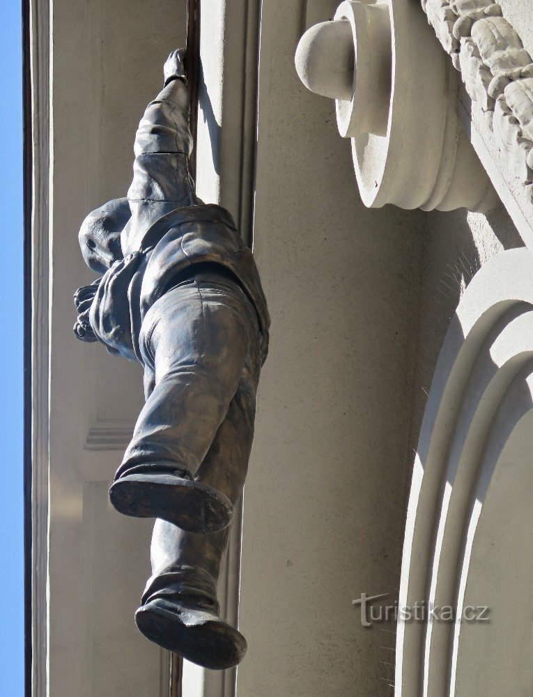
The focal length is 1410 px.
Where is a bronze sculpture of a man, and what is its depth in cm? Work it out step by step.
Pixel: (187, 369)
Endpoints: (171, 55), (204, 665)
Apparent size = sqrt((204 - 171)**2 + (665 - 55)**2) = 611 px
True size ~ 148.8 cm
Distance from the camera = focal length * true size / apparent size = 1410 * 148.8 / 611 = 343.4 cm
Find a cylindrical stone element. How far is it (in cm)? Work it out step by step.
Pixel: (327, 59)
Endpoints: (325, 21), (331, 98)
Apparent size = sqrt((331 - 325)**2 + (98 - 21)**2) = 77 px
True size ~ 18.8 cm
Distance from the camera = focal length * true size / apparent size = 1410 * 18.8 / 77 = 344.3 cm
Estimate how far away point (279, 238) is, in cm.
427.4
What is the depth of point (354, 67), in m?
3.408
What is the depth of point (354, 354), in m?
4.281
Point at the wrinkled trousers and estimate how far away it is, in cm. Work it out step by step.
Pixel: (195, 415)
Endpoints: (184, 594), (206, 273)
Apparent size = sqrt((206 - 184)**2 + (594 - 273)**2) = 322 px
True size ~ 75.0 cm
Distance from the camera = focal length * true size / apparent size = 1410 * 75.0 / 322 = 328.4 cm
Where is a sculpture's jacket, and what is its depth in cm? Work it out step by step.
Pixel: (158, 236)
Endpoints: (131, 360), (183, 83)
Apparent size = sqrt((183 - 131)**2 + (360 - 83)**2) = 282 px
True size ~ 80.4 cm
Distance from the camera = focal length * true size / apparent size = 1410 * 80.4 / 282 = 402.0 cm
